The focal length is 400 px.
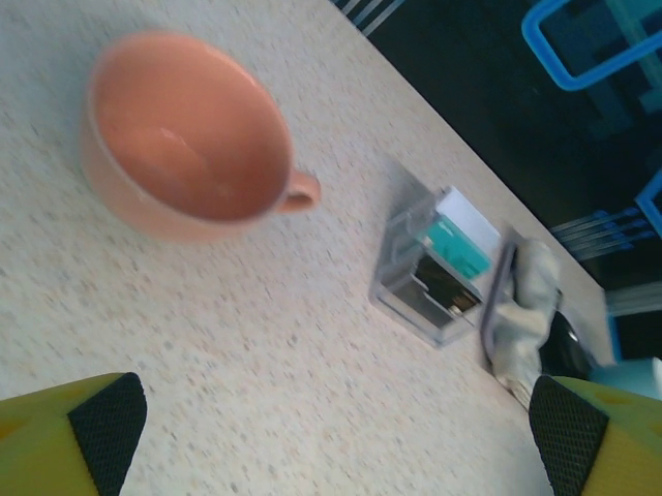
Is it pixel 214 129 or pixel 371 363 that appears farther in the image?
pixel 371 363

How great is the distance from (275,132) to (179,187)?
7.8cm

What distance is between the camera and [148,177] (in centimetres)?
26.3

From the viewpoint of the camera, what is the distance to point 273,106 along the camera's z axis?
25.8 centimetres

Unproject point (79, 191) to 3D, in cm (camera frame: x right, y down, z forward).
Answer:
(-15.2, -3.4, 24.1)

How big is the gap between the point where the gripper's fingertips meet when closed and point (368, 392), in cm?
26.6

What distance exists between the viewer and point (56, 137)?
0.790 feet

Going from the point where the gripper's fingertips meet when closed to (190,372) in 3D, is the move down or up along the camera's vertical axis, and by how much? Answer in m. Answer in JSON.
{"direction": "down", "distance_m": 0.044}

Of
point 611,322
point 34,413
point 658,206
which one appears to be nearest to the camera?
point 34,413

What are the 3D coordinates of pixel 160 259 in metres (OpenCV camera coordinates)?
(-0.111, 0.008, 0.261)

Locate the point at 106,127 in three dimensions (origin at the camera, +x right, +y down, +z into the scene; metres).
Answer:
(-0.125, -0.067, 0.222)

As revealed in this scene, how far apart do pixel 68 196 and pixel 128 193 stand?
0.258ft

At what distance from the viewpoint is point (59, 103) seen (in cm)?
24.8

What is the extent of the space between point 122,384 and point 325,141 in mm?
350

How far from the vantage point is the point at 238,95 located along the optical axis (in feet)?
0.83

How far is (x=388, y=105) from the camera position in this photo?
0.50 meters

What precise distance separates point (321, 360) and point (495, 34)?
44.1 cm

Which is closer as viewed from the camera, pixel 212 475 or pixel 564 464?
pixel 564 464

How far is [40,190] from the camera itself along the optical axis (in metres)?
0.23

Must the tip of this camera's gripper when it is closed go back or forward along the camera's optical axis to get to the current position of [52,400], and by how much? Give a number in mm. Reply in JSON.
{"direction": "back", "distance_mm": 19}

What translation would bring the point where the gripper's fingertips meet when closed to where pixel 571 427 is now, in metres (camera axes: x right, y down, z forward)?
(0.045, 0.001, -0.016)

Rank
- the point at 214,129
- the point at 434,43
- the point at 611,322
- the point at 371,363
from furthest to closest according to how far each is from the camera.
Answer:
the point at 611,322 > the point at 434,43 > the point at 371,363 > the point at 214,129

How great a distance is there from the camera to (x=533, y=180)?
0.66 metres

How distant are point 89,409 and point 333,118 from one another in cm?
39.1

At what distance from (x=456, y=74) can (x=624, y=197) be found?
365mm

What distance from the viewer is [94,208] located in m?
0.24

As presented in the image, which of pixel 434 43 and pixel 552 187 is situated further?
pixel 552 187
